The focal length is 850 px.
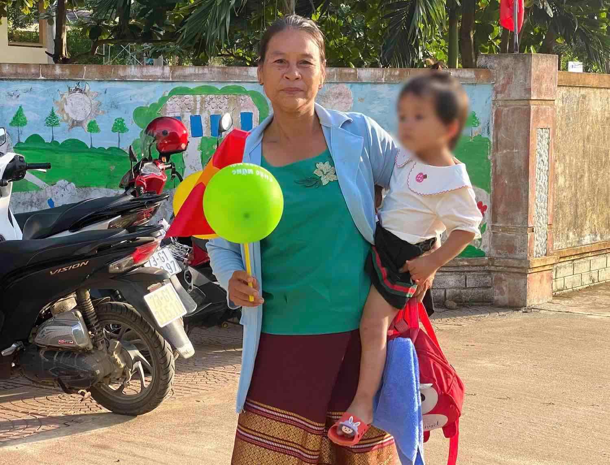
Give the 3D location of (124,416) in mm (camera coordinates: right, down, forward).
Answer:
(-981, 1000, 4598)

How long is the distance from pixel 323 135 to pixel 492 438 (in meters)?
2.42

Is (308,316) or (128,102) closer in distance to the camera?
(308,316)

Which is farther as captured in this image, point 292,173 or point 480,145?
point 480,145

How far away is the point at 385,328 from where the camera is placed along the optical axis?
2408mm

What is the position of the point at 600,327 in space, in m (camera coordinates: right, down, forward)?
(2.45, 0.79, 7.01)

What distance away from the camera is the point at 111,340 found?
4.50 m

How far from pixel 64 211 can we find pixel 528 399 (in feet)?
9.58

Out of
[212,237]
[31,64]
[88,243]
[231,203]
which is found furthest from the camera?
[31,64]

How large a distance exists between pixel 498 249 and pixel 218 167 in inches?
221

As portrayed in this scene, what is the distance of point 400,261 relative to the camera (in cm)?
236

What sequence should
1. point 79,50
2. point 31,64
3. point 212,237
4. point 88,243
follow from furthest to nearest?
1. point 79,50
2. point 31,64
3. point 88,243
4. point 212,237

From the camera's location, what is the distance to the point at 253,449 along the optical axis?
2.46m

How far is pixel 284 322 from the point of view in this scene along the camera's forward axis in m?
2.46

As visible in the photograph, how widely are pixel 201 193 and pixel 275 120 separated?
31 centimetres

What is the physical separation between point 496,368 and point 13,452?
3108 mm

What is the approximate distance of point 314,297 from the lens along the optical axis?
240 cm

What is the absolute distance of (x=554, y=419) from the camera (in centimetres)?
462

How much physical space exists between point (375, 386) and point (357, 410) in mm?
87

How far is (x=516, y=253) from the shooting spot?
303 inches

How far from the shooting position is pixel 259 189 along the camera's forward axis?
2180mm

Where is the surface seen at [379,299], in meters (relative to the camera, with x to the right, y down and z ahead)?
(0.21, 0.19, 2.41)
